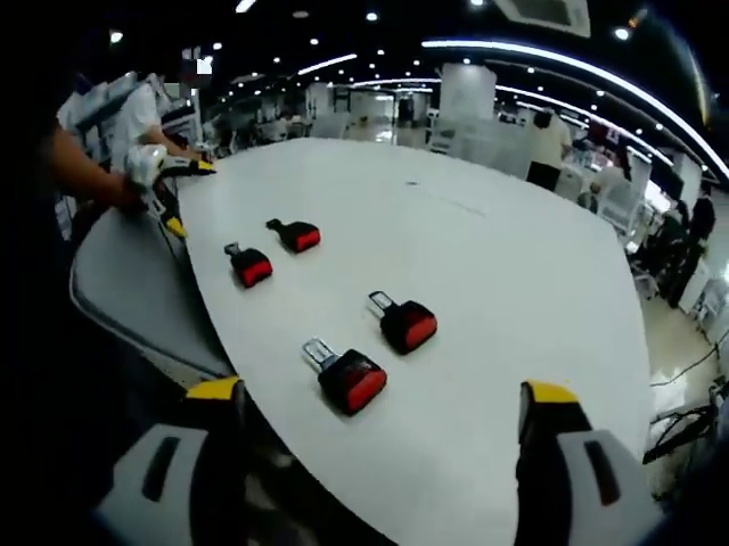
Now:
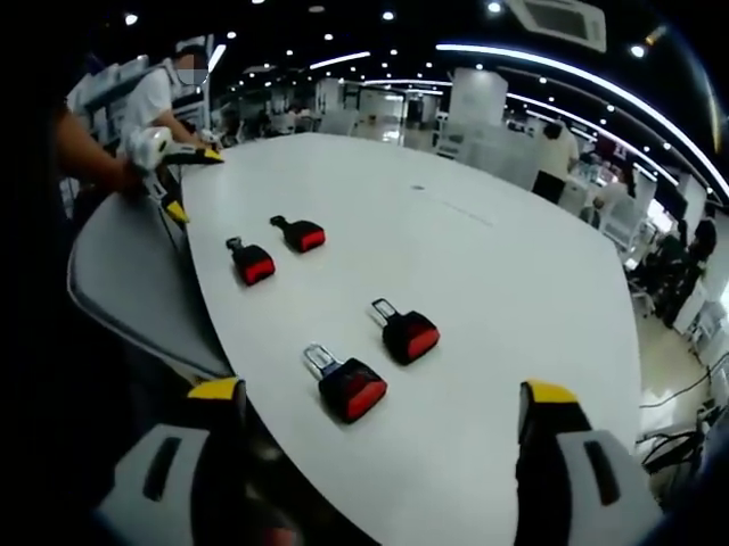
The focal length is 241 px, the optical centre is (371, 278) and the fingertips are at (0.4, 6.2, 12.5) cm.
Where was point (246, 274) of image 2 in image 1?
[244, 277]
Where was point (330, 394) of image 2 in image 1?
[330, 386]
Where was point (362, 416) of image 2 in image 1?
[363, 408]
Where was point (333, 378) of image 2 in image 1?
[333, 370]
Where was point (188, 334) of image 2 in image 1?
[189, 337]
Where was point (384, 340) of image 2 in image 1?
[382, 331]
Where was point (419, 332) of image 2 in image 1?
[417, 321]
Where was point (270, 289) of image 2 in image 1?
[268, 290]
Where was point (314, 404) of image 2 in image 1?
[315, 397]
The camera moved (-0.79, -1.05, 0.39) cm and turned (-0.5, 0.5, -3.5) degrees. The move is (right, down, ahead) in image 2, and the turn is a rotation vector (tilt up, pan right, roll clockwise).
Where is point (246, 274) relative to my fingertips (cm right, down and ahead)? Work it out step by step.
In image 1: (244, 277)
Lens distortion: small
With the camera's turn undone = (244, 277) rotated by (0.5, -0.5, 3.5) degrees = (242, 267)
Disparity in y = 267 - 274 = -7 px, too small to triangulate
Depth ≈ 30.2 cm
Right of the camera ≈ -17.2 cm
Down from the camera ≈ -0.6 cm
Offset = (right, down, depth) - fingertips = (-17.2, -0.6, 30.2) - (0.4, 6.2, 12.5) = (-17.6, -6.8, 17.7) cm
Between the fingers? no
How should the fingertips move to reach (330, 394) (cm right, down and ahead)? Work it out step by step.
In image 1: (330, 386)
Lens distortion: too large to triangulate
Depth ≈ 19.4 cm
Right of the camera ≈ -3.6 cm
Down from the camera ≈ 10.2 cm
Offset = (right, down, depth) - fingertips = (-3.6, 10.2, 19.4) - (0.4, 6.2, 12.5) = (-4.0, 4.0, 6.9) cm
Between the fingers? no
